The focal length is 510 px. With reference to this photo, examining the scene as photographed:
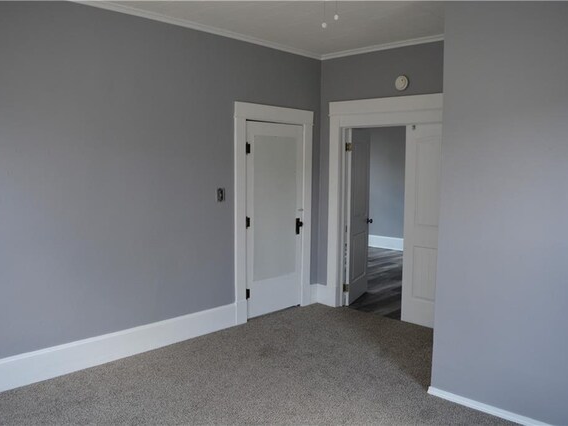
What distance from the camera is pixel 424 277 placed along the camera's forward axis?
4760mm

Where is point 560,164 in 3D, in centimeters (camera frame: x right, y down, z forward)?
(152, -27, 277)

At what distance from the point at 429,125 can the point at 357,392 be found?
2463 mm

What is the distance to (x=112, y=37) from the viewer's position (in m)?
3.75

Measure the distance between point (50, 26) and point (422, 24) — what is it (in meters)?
2.73

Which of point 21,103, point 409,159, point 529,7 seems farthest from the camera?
point 409,159

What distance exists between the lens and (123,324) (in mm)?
3977

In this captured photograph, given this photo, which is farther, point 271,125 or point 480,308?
point 271,125

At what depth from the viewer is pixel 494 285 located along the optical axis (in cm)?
304

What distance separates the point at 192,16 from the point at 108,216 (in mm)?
1673

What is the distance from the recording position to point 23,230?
3.40m

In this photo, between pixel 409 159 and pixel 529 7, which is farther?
pixel 409 159

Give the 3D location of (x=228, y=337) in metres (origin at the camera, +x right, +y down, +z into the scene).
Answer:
(-0.48, 1.09, 4.44)

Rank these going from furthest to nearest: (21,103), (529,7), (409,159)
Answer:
(409,159)
(21,103)
(529,7)

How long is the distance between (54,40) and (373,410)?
3209 millimetres

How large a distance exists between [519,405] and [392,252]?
5.70 m

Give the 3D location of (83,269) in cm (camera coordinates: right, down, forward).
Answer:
(-145, 41, 371)

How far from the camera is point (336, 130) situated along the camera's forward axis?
5205 mm

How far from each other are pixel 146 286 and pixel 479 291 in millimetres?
2516

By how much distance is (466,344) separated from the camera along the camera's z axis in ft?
10.5

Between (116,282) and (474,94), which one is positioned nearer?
(474,94)

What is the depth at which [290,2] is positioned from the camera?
11.5 ft

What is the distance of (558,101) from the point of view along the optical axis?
275 cm
